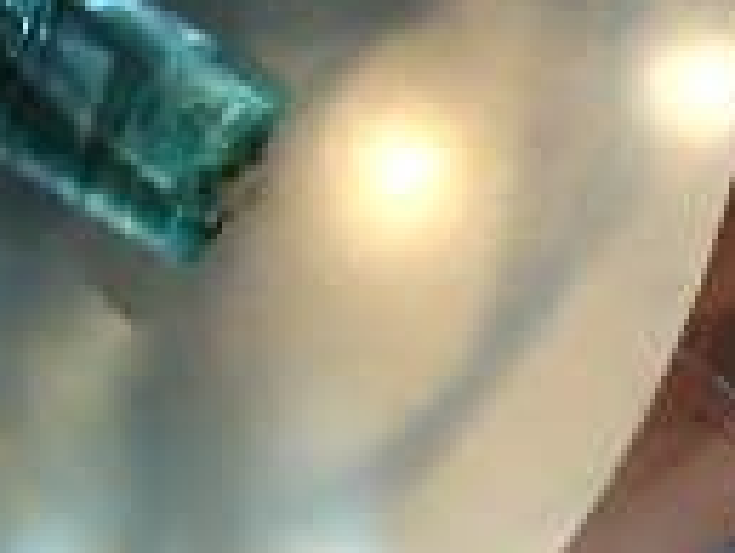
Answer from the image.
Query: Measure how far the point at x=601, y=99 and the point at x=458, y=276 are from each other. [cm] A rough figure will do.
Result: Roughly 5cm
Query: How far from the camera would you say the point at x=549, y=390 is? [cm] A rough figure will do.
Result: Roughly 10cm
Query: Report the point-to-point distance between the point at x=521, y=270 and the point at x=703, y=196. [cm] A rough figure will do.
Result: Roughly 5cm
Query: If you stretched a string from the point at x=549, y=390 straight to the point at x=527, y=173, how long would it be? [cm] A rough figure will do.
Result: Roughly 6cm
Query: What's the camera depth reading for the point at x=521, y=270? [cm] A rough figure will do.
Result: Roughly 9cm
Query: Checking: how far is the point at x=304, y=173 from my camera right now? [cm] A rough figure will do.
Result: Roughly 8cm
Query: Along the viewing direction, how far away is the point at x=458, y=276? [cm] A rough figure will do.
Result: Roughly 9cm
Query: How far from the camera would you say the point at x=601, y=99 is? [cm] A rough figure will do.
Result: Roughly 8cm
